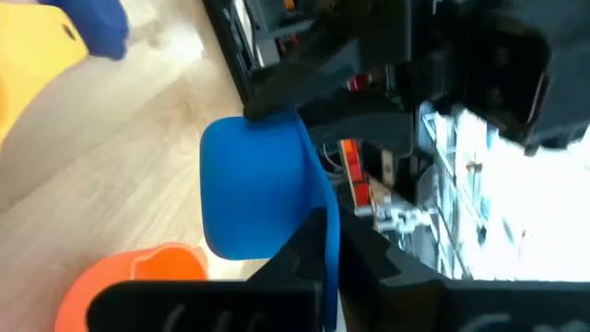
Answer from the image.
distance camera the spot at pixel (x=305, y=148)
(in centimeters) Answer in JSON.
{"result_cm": 12}
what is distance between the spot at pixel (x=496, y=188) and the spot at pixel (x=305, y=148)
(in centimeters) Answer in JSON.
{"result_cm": 484}
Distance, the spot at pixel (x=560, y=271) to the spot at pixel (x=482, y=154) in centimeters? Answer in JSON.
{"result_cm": 163}
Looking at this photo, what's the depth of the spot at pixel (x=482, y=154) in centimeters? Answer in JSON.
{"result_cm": 415}
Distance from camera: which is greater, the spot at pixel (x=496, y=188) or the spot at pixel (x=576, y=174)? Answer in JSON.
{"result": "spot at pixel (x=496, y=188)"}
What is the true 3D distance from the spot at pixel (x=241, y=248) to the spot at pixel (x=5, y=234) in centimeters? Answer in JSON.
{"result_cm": 12}
